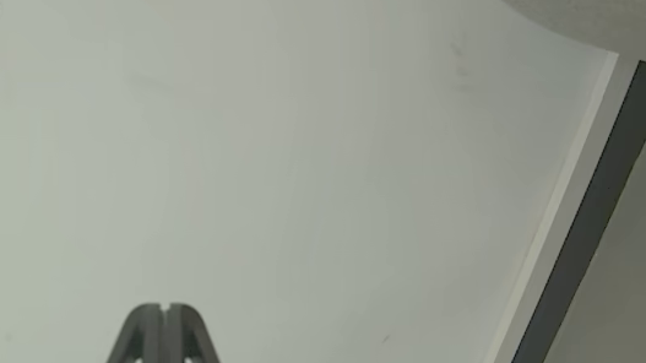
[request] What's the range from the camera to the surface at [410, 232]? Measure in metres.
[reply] 0.639 m
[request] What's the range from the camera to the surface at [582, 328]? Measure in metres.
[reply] 0.721 m
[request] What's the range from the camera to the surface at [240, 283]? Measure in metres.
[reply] 0.609 m
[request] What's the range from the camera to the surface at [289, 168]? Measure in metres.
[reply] 0.584 m
